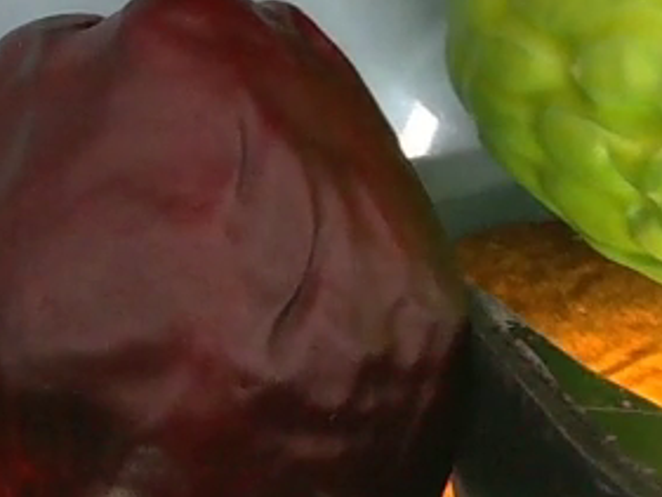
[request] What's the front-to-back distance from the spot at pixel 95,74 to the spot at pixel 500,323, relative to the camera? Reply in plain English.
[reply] Depth-wise, the spot at pixel 500,323 exceeds the spot at pixel 95,74 by 0.02 metres.
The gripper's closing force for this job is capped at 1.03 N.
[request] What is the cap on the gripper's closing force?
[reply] 1.03 N
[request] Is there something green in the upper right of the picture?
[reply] Yes, there is a green object in the upper right.
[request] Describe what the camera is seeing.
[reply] A close-up shows a large, shiny dark red object on the left, a bumpy green object at the upper right, and an orange-brown surface and a dark edged item below it.
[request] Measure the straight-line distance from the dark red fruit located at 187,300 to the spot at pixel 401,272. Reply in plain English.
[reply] The straight-line distance between the dark red fruit located at 187,300 and the spot at pixel 401,272 is 0.02 metres.
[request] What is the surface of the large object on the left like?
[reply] Glossy and wrinkled, with dark creases
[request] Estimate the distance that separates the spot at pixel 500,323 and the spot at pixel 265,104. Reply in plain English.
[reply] Between the spot at pixel 500,323 and the spot at pixel 265,104, the distance is 0.04 metres.
